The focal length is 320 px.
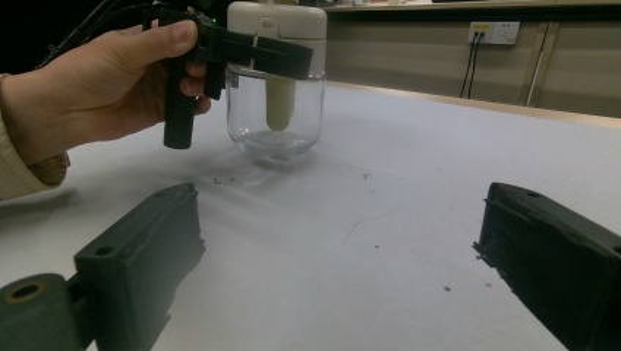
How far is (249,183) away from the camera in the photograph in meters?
0.28

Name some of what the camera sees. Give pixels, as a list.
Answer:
- clear glass jar (274,116)

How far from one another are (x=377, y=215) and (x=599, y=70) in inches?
53.80

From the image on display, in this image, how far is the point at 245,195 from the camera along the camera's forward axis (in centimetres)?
26.0

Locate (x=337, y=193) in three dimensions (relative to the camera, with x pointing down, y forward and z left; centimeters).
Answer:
(1.5, 25.4, -2.2)

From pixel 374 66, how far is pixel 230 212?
5.001 ft

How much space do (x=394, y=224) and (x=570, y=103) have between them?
4.550 ft

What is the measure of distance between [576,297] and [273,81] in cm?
22.8

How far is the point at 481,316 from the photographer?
6.00 inches

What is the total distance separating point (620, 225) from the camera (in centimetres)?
20.1

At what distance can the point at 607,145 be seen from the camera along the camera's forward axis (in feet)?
0.97

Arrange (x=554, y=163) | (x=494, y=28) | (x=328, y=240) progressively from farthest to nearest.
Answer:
(x=494, y=28), (x=554, y=163), (x=328, y=240)

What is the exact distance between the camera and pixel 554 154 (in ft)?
0.94

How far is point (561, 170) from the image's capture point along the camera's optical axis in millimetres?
263

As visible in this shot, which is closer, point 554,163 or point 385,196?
point 385,196

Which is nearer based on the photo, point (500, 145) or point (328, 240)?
point (328, 240)

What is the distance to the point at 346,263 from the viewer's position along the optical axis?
189 mm

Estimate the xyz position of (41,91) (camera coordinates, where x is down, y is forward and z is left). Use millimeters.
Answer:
(-58, 218, 185)
